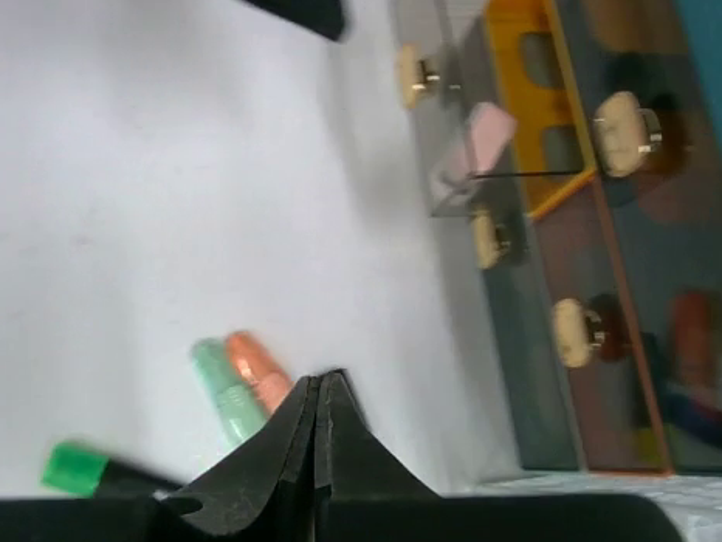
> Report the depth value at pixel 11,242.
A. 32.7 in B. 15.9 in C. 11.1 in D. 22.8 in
B
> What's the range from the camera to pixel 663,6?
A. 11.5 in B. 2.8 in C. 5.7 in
A
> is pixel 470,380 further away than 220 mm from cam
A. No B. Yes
B
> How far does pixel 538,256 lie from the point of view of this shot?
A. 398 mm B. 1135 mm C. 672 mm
A
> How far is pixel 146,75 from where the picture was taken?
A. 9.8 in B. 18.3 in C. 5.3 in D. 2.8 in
B
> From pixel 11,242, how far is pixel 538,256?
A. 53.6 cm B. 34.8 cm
B
